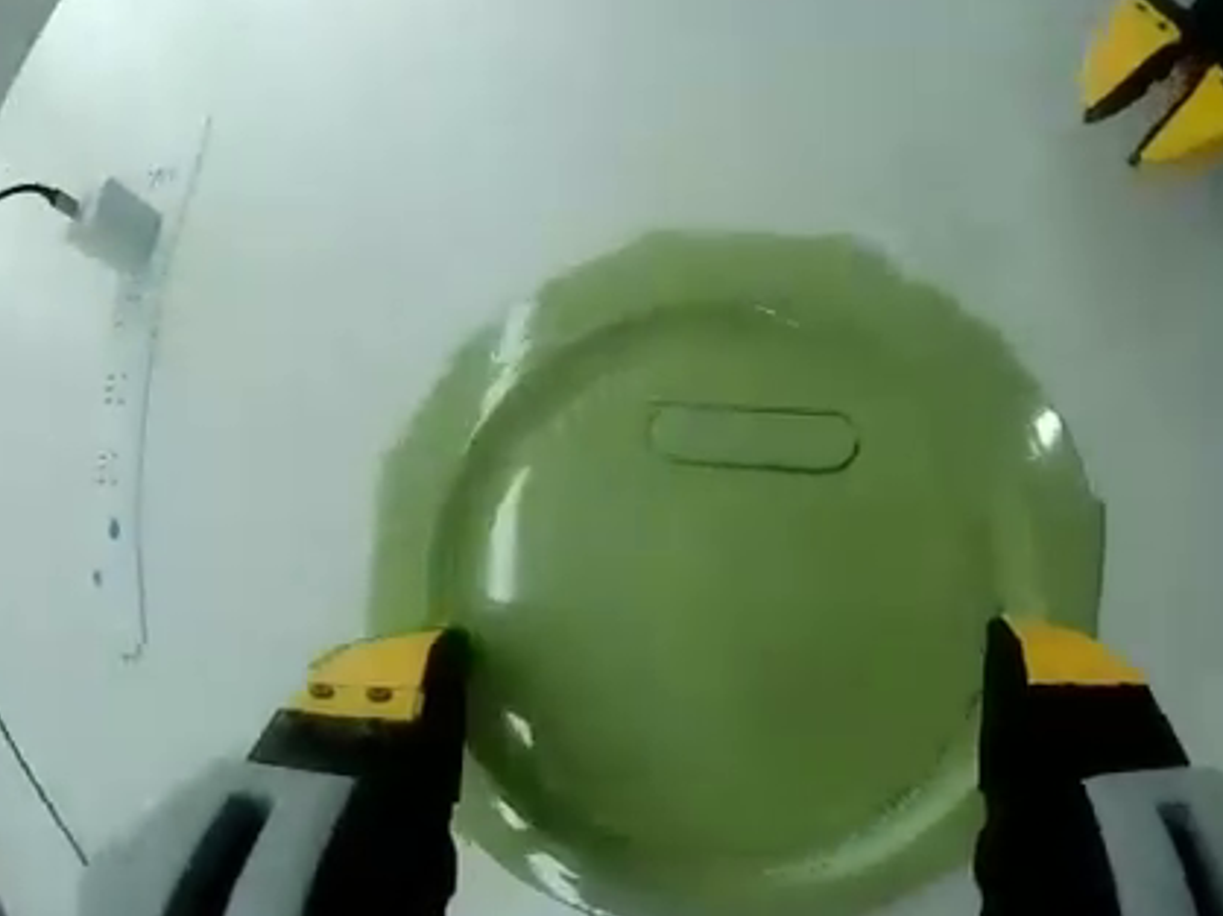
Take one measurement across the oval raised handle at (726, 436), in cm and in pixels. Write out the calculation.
Physical size ≈ 4.2 cm
Endpoints: (647, 432), (857, 443)
Apparent size = sqrt((857 - 647)^2 + (443 - 432)^2) = 210 px
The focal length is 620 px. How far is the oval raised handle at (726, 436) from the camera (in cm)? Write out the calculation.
Distance from the camera = focal length * physical size / apparent size = 620 * 4.2 / 210 = 12.4 cm
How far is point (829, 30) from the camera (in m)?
0.24
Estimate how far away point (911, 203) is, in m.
0.22
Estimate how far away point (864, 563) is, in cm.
11.6
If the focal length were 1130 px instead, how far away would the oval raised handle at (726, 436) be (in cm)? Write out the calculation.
Distance from the camera = focal length * physical size / apparent size = 1130 * 4.2 / 210 = 22.6 cm
